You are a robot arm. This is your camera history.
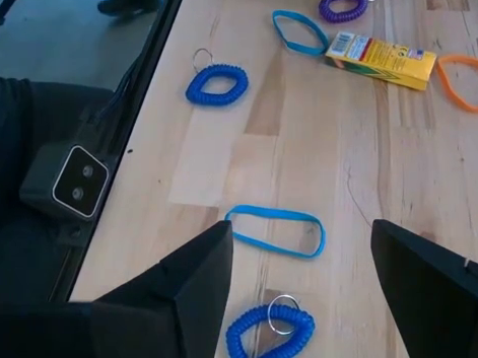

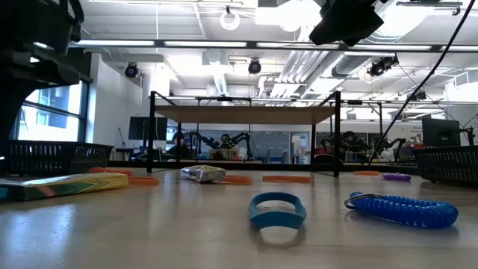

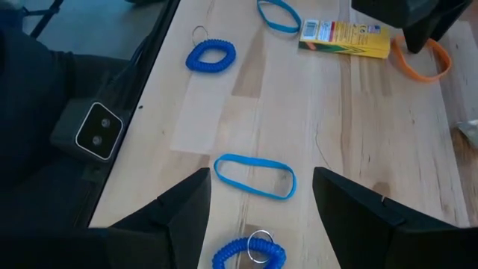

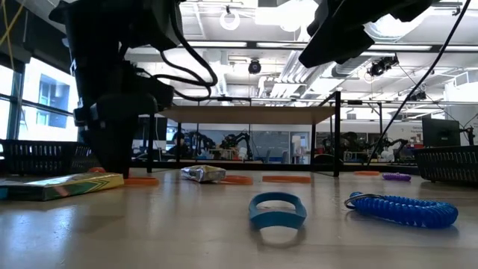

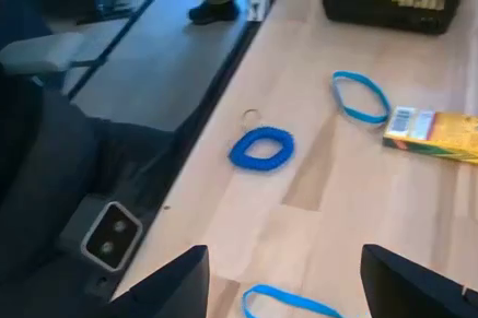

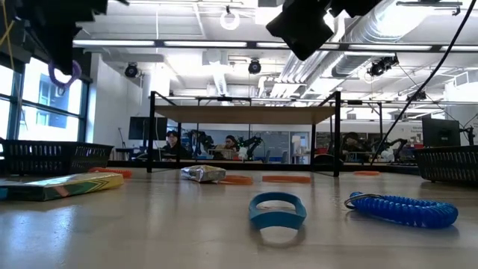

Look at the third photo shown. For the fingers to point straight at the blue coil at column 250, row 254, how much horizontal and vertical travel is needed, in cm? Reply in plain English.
Adjust 0.6 cm to the left and 10.1 cm down.
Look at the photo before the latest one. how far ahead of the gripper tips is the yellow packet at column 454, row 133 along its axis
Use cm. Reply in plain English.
I'd say 17.6 cm.
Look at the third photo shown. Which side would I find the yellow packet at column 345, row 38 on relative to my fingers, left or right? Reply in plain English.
Going by the photo, right.
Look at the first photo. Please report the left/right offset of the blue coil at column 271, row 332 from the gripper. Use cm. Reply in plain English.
Close to 1.5 cm to the left.
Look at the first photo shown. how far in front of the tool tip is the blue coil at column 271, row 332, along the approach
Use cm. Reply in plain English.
Around 7.0 cm to go.
